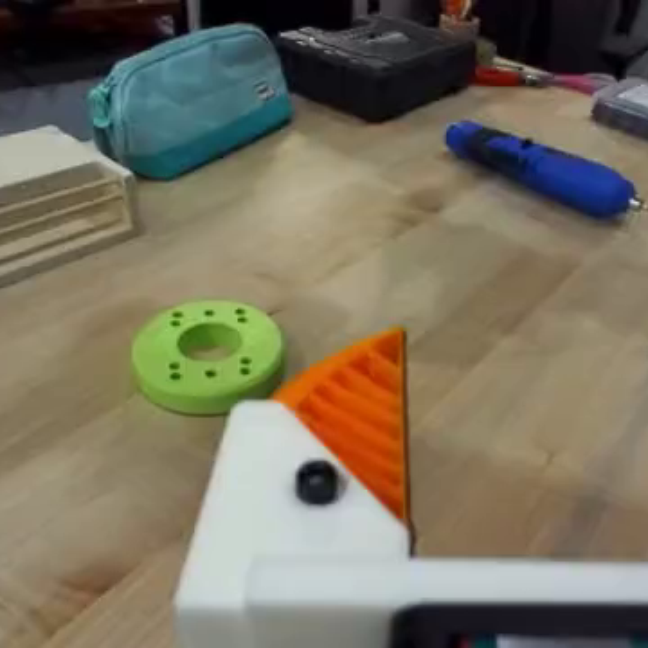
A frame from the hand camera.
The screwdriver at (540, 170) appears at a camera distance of 25.0 in.
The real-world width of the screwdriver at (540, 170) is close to 1.8 in.
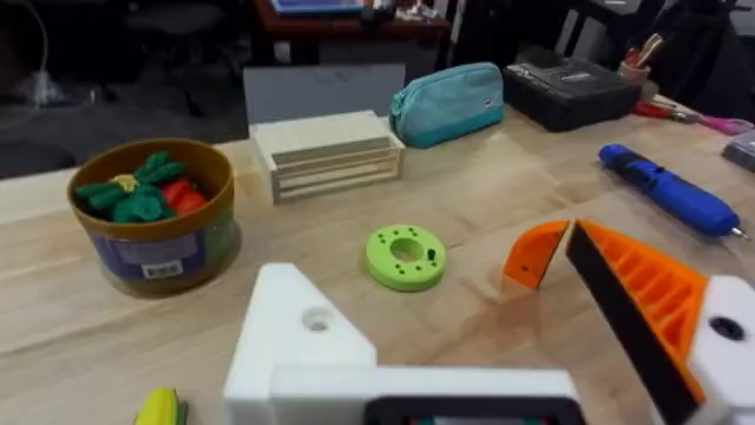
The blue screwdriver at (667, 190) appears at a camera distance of 23.4 in.
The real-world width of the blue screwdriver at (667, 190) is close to 1.9 in.
